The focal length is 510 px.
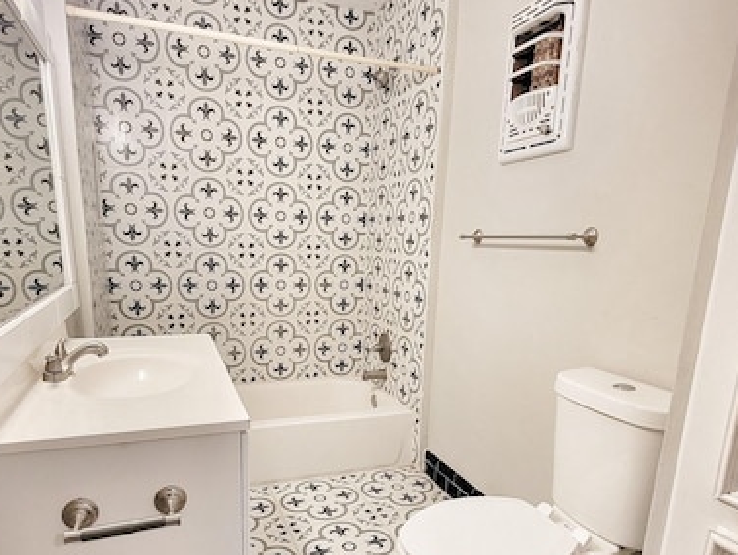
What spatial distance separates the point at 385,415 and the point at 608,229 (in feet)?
4.48

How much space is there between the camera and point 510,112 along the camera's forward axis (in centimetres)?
184

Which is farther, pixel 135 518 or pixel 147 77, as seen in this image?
pixel 147 77

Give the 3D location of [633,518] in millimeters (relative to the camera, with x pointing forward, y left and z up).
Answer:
(1161, -627, -579)

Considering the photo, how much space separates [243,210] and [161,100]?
604mm

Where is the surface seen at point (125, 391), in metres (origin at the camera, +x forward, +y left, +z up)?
(1.35, 0.68, -0.32)

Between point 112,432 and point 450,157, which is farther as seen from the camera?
point 450,157

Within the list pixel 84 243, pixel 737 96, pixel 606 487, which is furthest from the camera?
pixel 84 243

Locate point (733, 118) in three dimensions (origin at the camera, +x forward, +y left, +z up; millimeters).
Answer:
(664, -432, 181)

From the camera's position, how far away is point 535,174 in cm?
172

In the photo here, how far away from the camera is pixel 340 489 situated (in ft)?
7.25

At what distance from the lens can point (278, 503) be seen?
2.08 meters

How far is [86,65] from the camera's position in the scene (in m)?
2.31

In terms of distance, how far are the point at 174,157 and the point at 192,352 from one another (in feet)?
4.53

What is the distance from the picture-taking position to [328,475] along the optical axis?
7.65 ft

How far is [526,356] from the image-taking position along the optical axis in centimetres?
172

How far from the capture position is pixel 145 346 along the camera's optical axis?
1511 mm

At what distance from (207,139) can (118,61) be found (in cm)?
48

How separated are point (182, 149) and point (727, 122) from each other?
2.32m

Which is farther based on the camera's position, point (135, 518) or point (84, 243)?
point (84, 243)

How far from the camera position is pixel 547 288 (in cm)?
165

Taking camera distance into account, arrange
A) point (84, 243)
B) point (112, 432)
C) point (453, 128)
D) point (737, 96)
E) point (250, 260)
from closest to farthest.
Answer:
point (737, 96)
point (112, 432)
point (84, 243)
point (453, 128)
point (250, 260)

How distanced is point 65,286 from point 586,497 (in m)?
1.63
